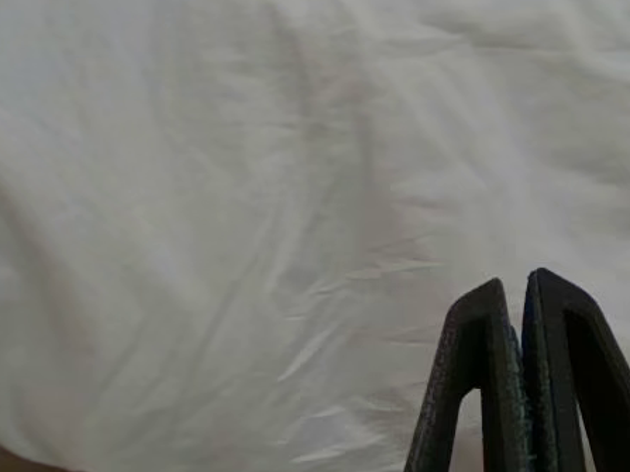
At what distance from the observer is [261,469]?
0.650 metres

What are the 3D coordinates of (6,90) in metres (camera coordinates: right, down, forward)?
(-0.202, -0.094, 0.661)

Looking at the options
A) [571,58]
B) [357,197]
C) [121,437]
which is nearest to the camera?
[571,58]

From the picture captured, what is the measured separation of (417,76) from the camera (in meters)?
0.580

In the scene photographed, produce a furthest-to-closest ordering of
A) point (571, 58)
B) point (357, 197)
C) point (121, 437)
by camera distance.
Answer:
1. point (121, 437)
2. point (357, 197)
3. point (571, 58)

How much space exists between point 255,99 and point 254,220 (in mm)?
77

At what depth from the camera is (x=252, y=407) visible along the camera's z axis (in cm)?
63.5

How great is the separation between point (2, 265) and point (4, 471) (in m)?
0.469

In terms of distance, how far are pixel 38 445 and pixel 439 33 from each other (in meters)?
0.436

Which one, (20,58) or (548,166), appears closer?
(548,166)

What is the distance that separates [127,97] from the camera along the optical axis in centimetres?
64.1

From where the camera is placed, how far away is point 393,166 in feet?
1.928

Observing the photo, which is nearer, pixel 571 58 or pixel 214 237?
pixel 571 58

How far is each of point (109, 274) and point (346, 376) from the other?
172mm

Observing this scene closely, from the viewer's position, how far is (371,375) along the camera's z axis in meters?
0.626

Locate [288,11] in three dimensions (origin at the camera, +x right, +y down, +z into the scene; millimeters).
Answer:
(-14, -139, 605)

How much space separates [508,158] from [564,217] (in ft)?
0.166

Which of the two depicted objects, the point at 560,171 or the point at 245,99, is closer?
the point at 560,171

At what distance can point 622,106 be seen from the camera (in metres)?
0.548

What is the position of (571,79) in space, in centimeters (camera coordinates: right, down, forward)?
(15.6, -9.5, 55.7)

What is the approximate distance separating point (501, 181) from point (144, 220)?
0.774 ft

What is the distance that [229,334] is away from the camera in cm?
62.7

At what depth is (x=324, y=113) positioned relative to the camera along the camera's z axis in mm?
602
